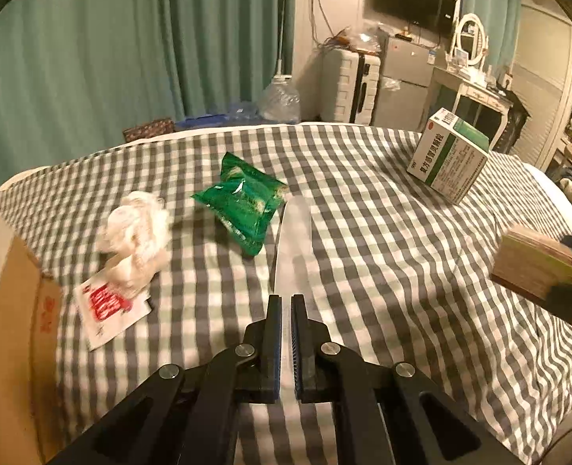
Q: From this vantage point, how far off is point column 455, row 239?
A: approximately 19.3 cm
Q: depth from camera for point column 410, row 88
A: approximately 119.6 cm
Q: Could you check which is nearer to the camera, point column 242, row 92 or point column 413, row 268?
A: point column 413, row 268
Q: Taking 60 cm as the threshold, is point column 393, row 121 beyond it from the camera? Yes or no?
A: yes
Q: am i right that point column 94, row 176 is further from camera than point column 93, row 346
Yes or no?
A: yes
